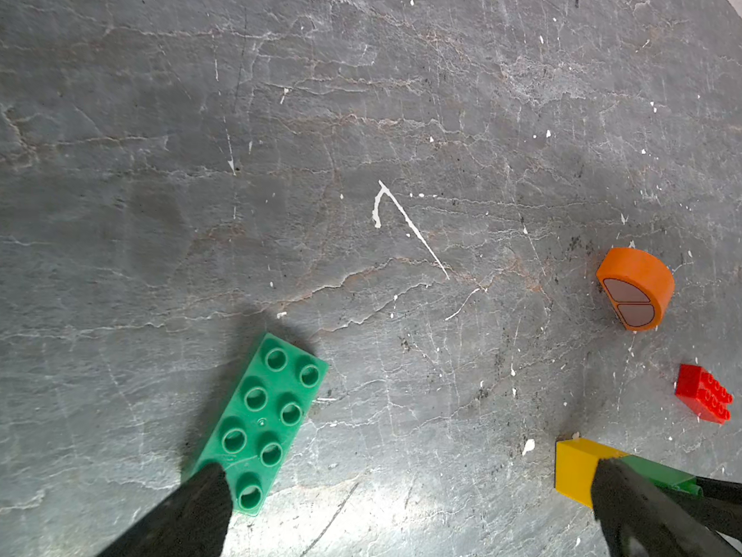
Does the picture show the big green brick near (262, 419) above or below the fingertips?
Above.
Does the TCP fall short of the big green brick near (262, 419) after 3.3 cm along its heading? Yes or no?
Yes.
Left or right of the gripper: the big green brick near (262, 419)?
left
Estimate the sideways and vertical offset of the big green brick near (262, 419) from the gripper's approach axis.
Left: 6.4 cm and down: 3.4 cm.
